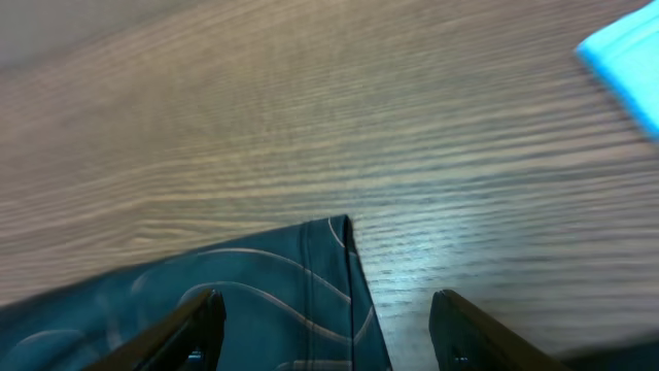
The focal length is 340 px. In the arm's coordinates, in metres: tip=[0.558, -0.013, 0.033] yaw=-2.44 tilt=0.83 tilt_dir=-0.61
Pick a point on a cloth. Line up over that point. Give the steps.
Cloth: at (284, 273)
Spot straight below the gripper: (356, 309)
Offset right in the image ≈ -0.032 m
Offset up in the image ≈ 0.014 m
Image right, in the arm's axes = (cos(yaw), sin(yaw)) = (cos(-2.44), sin(-2.44)) = (-0.764, -0.645)
Image up, in the arm's axes = (-sin(yaw), cos(yaw)) = (0.645, -0.764)
Move = offset right × image right + offset up × image up = -0.032 × (-0.764, -0.645) + 0.014 × (0.645, -0.764) = (0.033, 0.010) m
Target = tip + move = (0.558, -0.013) + (0.033, 0.010) = (0.591, -0.003) m
Length of the move = √(0.033² + 0.010²) = 0.034 m
Lined up before the move (within 0.02 m)? 0.034 ≥ 0.02, so no
